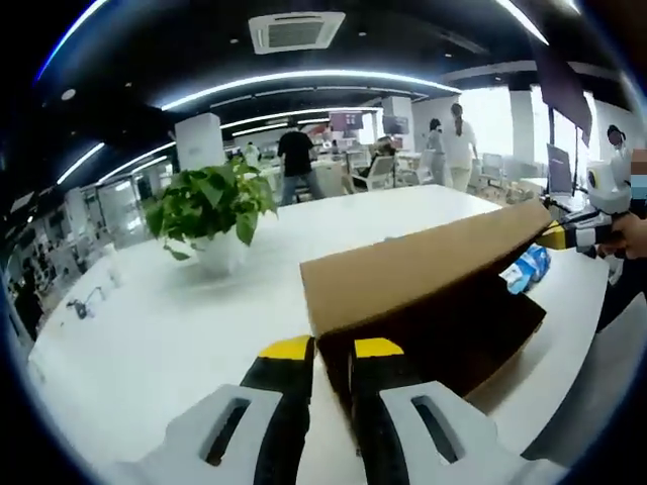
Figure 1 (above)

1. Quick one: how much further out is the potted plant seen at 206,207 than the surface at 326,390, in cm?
17
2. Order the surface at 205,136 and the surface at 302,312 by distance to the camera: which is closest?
surface at 302,312
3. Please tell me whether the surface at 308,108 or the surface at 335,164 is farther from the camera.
surface at 308,108
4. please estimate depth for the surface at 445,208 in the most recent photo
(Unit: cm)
81
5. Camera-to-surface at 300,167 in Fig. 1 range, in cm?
271
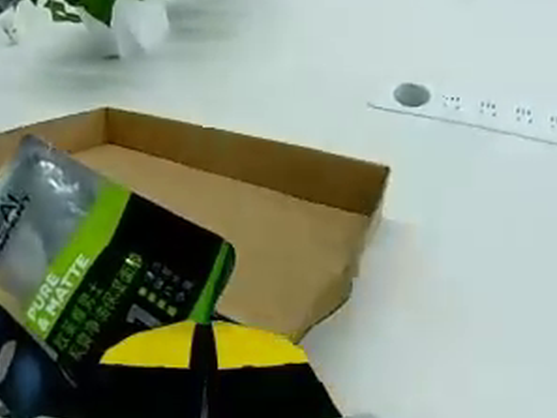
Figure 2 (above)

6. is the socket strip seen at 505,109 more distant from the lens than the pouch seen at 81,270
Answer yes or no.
Yes.
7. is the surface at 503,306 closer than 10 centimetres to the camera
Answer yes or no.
No.
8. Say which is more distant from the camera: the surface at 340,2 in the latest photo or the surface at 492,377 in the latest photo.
surface at 340,2 in the latest photo
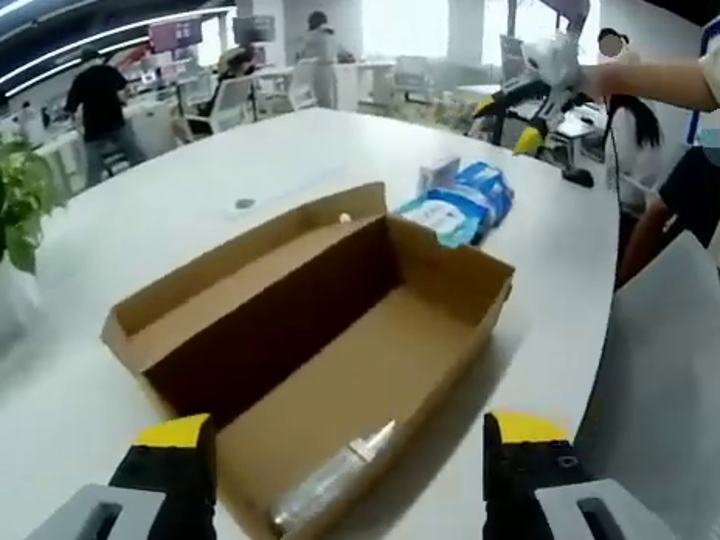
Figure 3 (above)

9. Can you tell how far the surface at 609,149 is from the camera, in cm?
125
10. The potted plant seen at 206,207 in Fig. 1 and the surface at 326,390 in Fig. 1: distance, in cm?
41
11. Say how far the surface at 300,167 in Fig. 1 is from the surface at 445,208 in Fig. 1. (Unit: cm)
226
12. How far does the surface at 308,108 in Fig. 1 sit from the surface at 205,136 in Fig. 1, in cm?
313
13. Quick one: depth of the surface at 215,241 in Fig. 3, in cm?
47
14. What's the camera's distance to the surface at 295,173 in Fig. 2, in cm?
31
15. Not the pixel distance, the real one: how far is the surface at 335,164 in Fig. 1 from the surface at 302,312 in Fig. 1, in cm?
294
